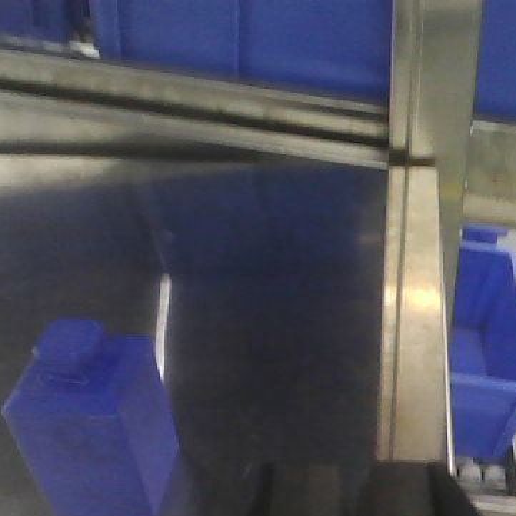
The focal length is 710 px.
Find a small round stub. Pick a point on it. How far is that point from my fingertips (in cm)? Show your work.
Where the fingertips would meet: pixel (355, 495), depth ≈ 12.0 cm
Small round stub: pixel (66, 349), depth ≈ 26.6 cm
Forward = object depth − fingertip depth = 26.6 − 12.0 = 14.6 cm
Right of the fingertips ≈ -10.8 cm
Down from the fingertips ≈ -1.9 cm
Total distance = √(forward² + right² + down²) = √(14.6² + (-10.8)² + (-1.9)²) = 18.3 cm
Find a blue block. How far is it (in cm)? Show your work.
Location: (86, 413)
Opposite edges: (6, 420), (172, 420)
Apparent size = 172 − 6 = 166 px
True size ≈ 6.6 cm
Distance from the camera = focal length × true size / apparent size = 710 × 6.6 / 166 = 28.2 cm
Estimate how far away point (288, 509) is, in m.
0.099
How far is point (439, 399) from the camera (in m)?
0.359
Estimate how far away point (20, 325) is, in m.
0.407
